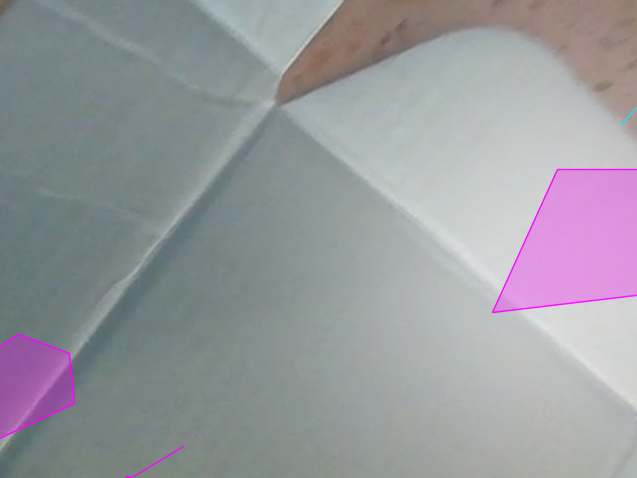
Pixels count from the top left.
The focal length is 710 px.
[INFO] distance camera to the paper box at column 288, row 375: 13 cm
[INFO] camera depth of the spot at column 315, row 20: 13 cm
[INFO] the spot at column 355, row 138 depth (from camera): 13 cm
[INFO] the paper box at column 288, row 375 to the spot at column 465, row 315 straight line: 4 cm
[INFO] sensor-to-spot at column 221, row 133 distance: 12 cm
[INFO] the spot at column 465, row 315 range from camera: 14 cm
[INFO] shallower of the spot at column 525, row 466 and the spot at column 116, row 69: the spot at column 116, row 69
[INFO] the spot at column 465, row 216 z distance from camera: 14 cm
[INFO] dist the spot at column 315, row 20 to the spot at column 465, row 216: 5 cm
